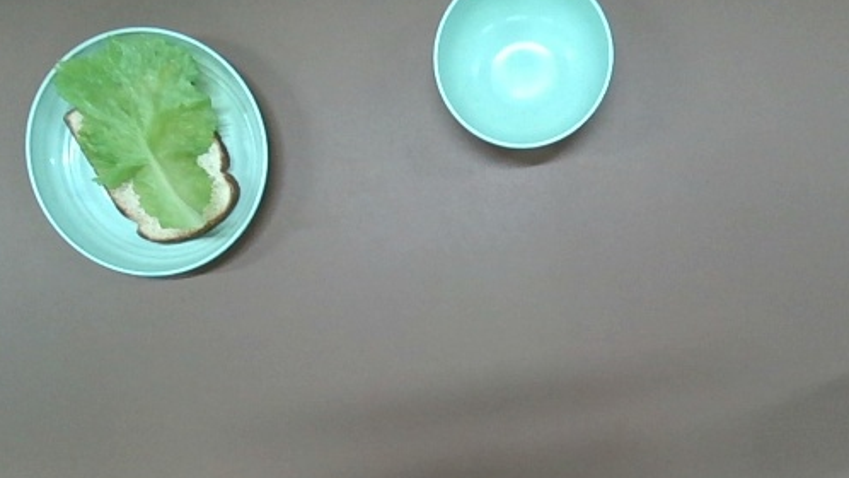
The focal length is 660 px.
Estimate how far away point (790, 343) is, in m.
0.56
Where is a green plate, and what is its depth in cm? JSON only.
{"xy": [75, 202], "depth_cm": 54.6}
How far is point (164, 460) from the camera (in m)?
0.58
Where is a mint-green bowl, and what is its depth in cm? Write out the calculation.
Position in the image: (522, 45)
Opposite edges: (433, 56), (612, 56)
Apparent size = 612 − 433 = 179 px
Physical size ≈ 13.5 cm
Distance = focal length × physical size / apparent size = 660 × 13.5 / 179 = 49.8 cm
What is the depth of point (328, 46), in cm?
54.4
